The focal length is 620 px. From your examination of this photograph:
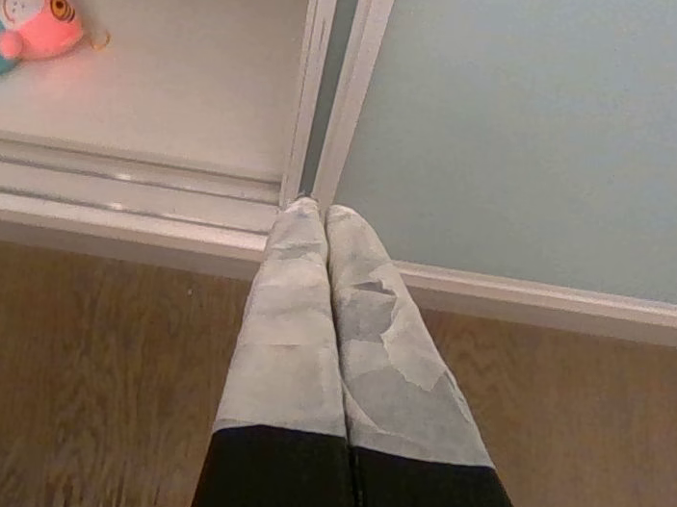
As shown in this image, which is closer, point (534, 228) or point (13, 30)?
point (534, 228)

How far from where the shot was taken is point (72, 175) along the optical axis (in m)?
0.682

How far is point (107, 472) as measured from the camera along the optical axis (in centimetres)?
62.1

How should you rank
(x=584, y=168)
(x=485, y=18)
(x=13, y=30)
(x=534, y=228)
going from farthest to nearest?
(x=13, y=30) → (x=534, y=228) → (x=584, y=168) → (x=485, y=18)

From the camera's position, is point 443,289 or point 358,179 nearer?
point 358,179

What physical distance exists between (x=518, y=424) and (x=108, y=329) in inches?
18.77

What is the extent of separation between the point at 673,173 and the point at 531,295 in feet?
0.732

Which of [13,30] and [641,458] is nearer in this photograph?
[13,30]

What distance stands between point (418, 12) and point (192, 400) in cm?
46.5

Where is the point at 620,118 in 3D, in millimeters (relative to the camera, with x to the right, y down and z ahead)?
(201, -97, 476)

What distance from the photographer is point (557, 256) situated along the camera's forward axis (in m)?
0.656

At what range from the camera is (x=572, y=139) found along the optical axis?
19.54 inches

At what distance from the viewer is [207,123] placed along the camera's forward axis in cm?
73.4

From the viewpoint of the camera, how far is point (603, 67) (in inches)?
17.06

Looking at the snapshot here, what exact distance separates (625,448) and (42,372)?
65.7cm

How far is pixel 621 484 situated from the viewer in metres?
0.724

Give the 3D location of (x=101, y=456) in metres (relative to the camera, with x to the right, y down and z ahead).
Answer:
(-0.249, 0.213, 0.627)

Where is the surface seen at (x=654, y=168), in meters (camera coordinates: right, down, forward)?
(0.247, -0.067, 0.525)

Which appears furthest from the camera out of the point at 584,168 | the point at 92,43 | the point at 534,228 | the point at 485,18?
the point at 92,43

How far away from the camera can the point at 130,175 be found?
0.694 metres

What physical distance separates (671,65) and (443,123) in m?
0.149

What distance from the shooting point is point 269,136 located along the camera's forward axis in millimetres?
741

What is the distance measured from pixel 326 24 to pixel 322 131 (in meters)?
0.116
